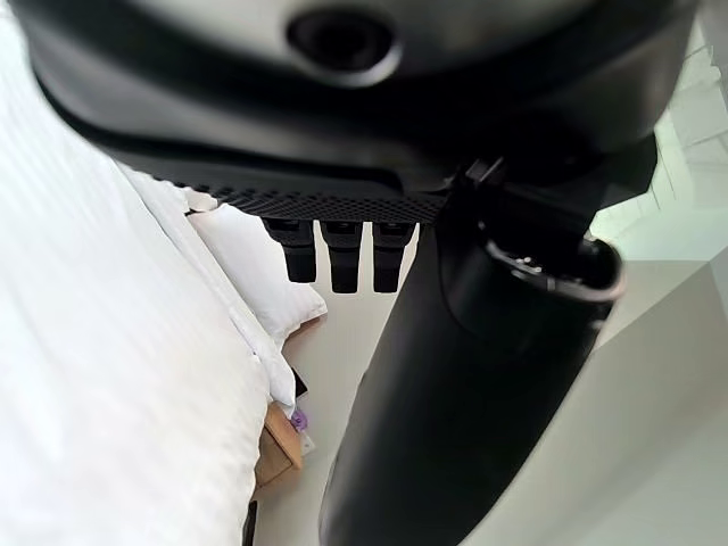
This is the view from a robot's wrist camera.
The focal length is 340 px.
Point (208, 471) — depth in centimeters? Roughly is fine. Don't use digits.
fifty-three centimetres
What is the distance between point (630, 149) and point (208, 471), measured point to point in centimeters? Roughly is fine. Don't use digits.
sixty-three centimetres
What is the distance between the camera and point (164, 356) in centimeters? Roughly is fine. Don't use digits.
fifty-seven centimetres
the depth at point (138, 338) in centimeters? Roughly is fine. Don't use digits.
fifty-four centimetres
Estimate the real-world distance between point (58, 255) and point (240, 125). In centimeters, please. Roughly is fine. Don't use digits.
sixty-one centimetres
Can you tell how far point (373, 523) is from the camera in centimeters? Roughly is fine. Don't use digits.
ten centimetres
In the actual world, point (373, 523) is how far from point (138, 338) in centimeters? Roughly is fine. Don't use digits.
fifty-eight centimetres
